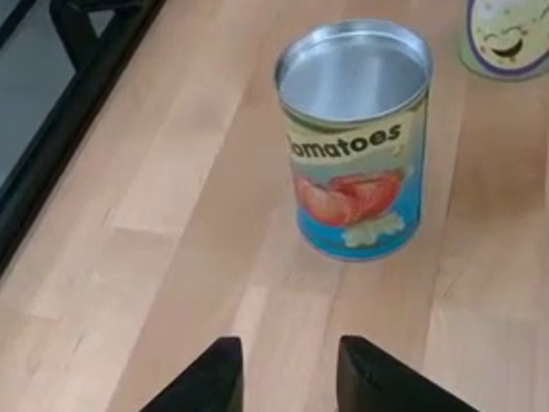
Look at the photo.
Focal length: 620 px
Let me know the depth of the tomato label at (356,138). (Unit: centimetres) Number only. 26.5
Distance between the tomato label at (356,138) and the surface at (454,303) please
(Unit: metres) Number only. 0.104
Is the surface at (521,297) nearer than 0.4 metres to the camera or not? yes
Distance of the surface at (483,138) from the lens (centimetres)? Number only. 37.7
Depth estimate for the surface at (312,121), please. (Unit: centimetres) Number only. 26.2
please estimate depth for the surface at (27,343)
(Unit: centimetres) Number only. 32.5
